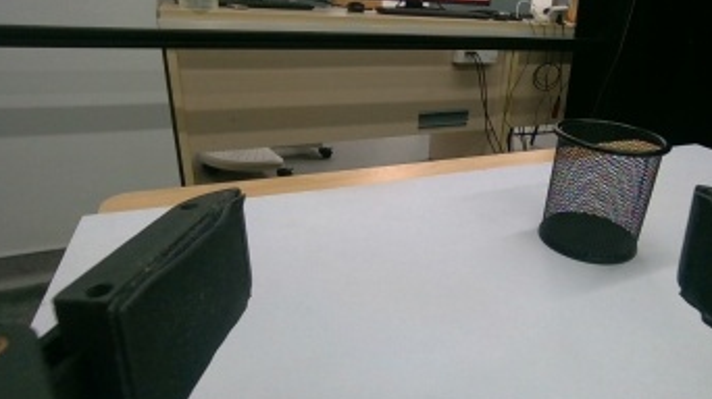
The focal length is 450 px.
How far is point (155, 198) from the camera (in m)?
0.484
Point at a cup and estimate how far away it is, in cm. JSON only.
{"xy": [608, 152], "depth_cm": 32.9}
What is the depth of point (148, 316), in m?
0.059
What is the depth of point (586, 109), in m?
1.592
